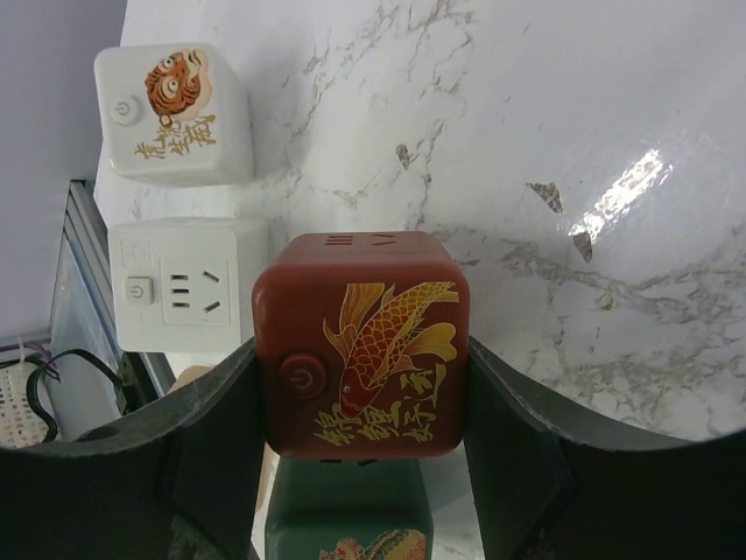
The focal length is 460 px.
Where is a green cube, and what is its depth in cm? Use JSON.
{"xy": [350, 531], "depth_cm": 14.7}
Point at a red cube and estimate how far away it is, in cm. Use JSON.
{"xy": [363, 357], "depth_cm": 11.7}
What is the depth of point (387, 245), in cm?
13.7
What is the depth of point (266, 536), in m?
0.148
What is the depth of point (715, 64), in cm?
11.5
